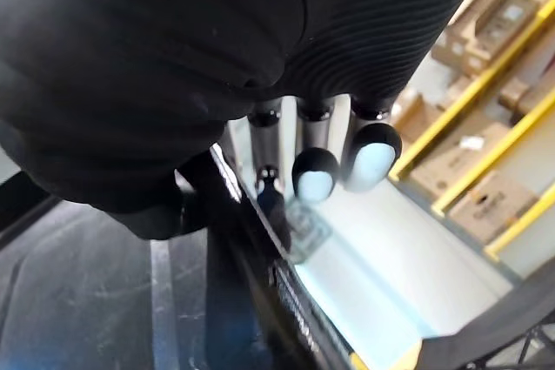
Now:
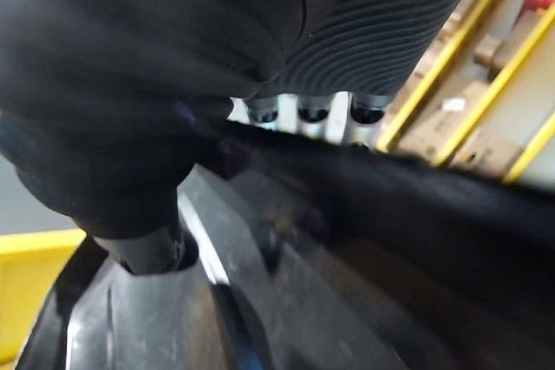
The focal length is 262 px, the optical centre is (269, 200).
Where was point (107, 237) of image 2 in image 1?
on the gripper
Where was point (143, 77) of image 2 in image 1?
on the gripper
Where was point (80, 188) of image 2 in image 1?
on the gripper
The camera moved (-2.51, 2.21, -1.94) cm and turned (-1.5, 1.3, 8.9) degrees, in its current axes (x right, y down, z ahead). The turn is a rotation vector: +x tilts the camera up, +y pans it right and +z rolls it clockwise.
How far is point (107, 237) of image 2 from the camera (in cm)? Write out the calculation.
In image 1: it moves with the camera, so can't triangulate
Depth by eye ≈ 8.9 cm
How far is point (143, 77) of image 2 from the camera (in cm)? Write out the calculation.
In image 1: it moves with the camera, so can't triangulate
Depth by eye ≈ 5.4 cm
